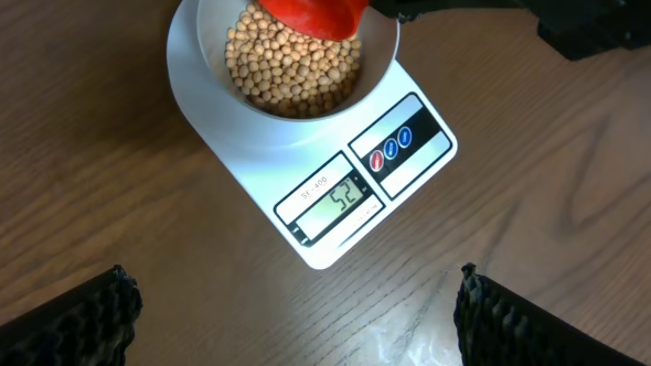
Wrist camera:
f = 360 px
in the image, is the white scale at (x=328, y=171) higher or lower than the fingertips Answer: higher
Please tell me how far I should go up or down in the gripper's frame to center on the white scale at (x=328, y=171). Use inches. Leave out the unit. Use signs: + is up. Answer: -1.8
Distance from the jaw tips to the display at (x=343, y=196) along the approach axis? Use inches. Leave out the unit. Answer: 6.3
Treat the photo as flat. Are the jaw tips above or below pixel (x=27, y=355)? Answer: above
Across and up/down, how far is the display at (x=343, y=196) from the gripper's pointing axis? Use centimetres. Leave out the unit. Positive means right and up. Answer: [3.2, -6.4]
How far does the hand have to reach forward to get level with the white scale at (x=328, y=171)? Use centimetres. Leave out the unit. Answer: 16.6
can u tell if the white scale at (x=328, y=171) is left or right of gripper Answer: right
